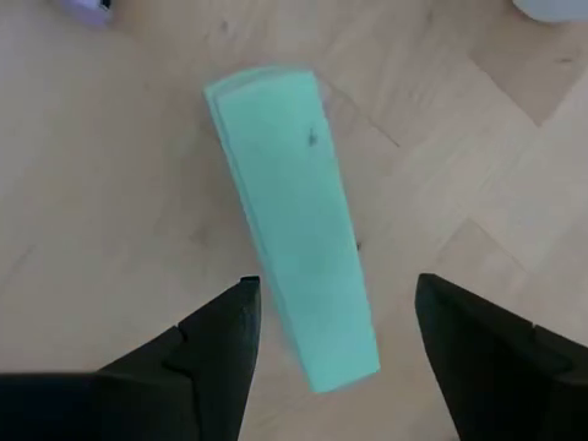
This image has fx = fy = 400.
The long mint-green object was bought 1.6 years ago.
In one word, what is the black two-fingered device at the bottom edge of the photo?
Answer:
Gripper
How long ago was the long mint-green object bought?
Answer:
It was bought 1.6 years ago.
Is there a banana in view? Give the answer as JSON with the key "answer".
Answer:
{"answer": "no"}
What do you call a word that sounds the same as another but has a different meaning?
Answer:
It is called a homophone.
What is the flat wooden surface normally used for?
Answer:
It is used to support things placed on it.
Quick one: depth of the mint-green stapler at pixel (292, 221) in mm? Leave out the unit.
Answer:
119
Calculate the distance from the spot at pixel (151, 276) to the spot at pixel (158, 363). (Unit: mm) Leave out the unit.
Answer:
106
